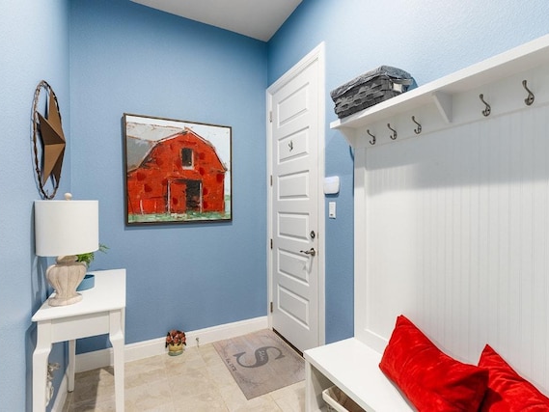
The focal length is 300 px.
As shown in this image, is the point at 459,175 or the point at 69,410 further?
the point at 69,410

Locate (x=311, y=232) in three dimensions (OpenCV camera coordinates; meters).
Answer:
(0.28, 0.19, 2.20)

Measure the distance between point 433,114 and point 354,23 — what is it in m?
0.88

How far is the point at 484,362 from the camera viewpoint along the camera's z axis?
40.9 inches

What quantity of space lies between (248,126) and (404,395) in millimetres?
2331

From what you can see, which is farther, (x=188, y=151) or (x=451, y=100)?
(x=188, y=151)

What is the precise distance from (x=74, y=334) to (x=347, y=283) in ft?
4.73

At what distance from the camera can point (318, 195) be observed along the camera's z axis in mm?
2093

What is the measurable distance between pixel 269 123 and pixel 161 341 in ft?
6.88

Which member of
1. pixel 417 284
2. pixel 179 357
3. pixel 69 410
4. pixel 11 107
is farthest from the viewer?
pixel 179 357

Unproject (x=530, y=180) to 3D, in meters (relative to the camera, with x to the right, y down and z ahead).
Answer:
(0.85, -0.08, 0.96)

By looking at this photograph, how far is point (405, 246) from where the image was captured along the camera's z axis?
142cm

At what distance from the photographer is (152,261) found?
95.0 inches

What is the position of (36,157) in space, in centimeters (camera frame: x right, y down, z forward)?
(-111, -23, 142)

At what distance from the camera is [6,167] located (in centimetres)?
106

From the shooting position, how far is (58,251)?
4.25 ft

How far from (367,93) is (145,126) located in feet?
5.72

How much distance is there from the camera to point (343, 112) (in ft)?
5.04

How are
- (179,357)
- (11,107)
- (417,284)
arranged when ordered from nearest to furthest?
(11,107), (417,284), (179,357)

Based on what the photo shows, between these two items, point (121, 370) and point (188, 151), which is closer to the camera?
point (121, 370)

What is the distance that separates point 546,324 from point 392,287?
637 mm

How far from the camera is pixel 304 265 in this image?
2.30 metres

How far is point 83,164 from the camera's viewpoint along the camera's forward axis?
221 cm
